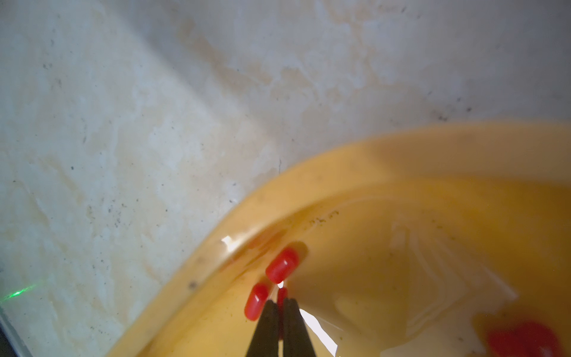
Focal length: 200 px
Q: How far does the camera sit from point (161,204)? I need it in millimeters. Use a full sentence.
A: From the look of it, point (161,204) is 124 millimeters from the camera.
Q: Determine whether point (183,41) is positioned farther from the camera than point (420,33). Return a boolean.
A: True
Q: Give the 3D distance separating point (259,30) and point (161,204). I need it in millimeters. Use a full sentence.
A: Point (161,204) lies at a distance from point (259,30) of about 105 millimeters.
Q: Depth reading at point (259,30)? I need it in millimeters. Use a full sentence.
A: Looking through the camera, point (259,30) is about 91 millimeters away.
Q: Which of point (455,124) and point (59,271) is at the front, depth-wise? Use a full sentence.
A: Out of point (455,124) and point (59,271), closest to the camera is point (455,124).
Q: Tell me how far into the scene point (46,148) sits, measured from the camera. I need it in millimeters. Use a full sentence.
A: The depth of point (46,148) is 155 millimeters.
